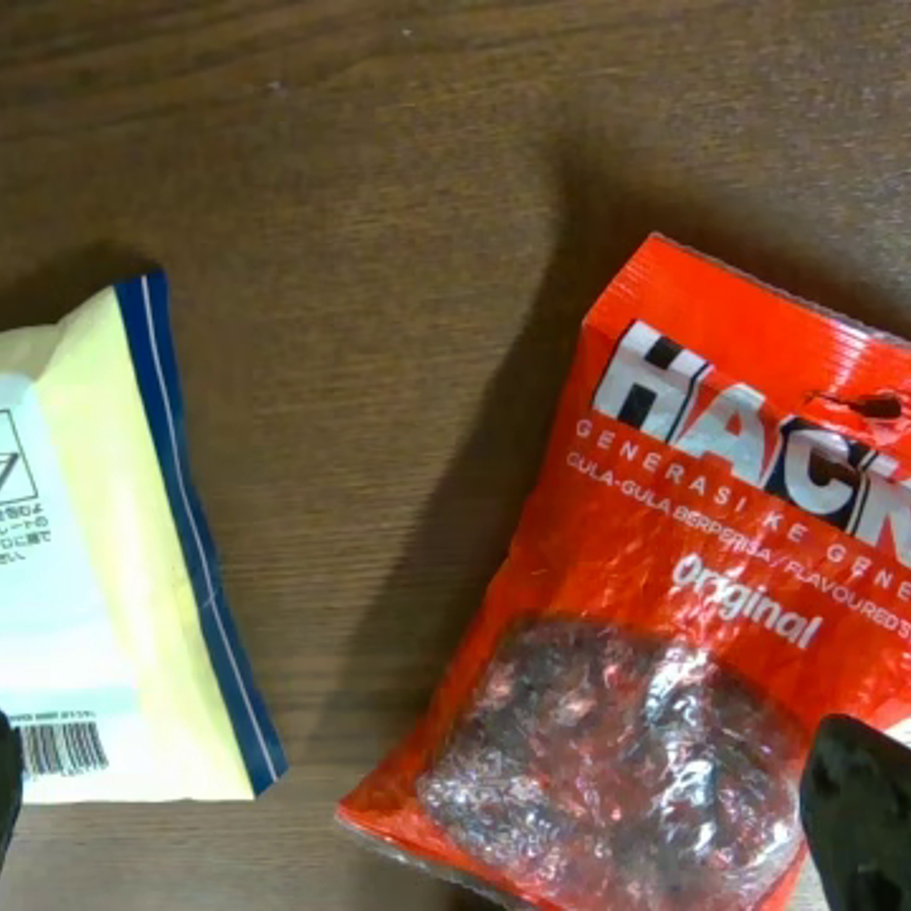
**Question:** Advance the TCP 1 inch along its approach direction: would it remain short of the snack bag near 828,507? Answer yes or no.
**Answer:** Yes

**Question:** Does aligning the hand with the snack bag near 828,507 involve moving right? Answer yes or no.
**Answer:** Yes

